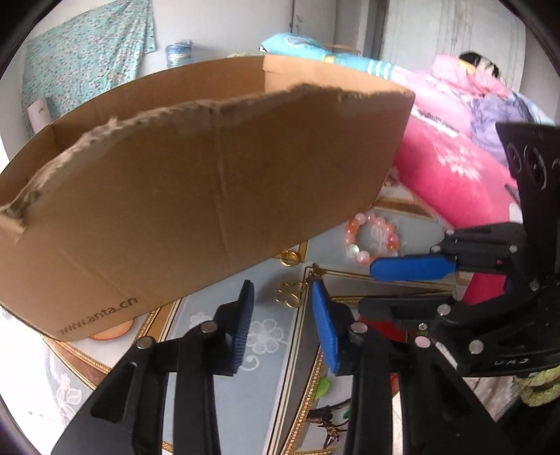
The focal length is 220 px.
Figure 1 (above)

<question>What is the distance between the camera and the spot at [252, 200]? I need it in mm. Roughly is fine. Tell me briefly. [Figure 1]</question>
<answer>Roughly 98 millimetres.</answer>
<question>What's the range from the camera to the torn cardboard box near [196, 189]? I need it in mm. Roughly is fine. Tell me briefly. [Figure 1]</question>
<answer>It's 76 millimetres away.</answer>
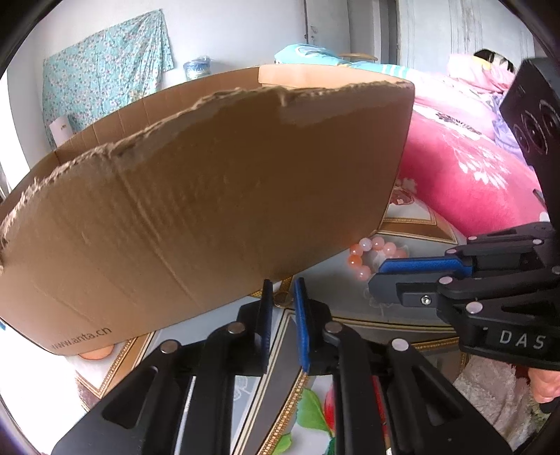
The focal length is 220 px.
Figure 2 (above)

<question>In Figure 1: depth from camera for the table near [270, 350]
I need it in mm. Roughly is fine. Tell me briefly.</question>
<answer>Maybe 109 millimetres.</answer>
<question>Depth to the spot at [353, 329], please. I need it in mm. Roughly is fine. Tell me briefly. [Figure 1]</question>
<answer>Depth: 75 millimetres.</answer>
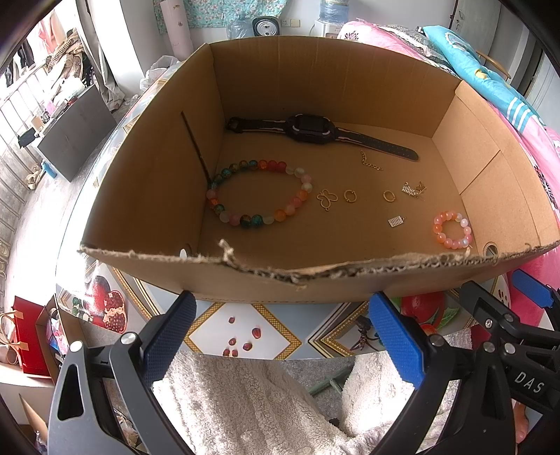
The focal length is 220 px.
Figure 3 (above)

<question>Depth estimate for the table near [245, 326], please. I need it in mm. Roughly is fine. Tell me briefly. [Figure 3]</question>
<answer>148 millimetres, roughly.</answer>
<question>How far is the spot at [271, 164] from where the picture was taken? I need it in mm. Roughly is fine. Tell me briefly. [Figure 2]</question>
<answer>The depth is 74 millimetres.</answer>
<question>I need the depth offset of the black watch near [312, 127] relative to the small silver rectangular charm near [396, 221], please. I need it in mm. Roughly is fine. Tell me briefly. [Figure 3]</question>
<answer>Just about 27 millimetres.</answer>
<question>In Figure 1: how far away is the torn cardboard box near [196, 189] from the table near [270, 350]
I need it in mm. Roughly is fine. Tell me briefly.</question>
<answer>Around 92 millimetres.</answer>
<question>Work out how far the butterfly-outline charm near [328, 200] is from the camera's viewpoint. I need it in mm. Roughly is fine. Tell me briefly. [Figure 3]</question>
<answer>About 182 millimetres from the camera.</answer>
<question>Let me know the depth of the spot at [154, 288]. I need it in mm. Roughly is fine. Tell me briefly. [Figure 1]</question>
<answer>Looks like 102 millimetres.</answer>
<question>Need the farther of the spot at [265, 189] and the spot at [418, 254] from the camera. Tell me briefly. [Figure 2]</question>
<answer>The spot at [418, 254] is further.</answer>
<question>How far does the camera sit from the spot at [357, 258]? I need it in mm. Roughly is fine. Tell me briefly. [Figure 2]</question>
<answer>Maybe 136 millimetres.</answer>
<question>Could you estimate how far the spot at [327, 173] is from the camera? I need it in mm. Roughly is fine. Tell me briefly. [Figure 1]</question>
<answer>The camera is 113 millimetres from the spot at [327, 173].</answer>
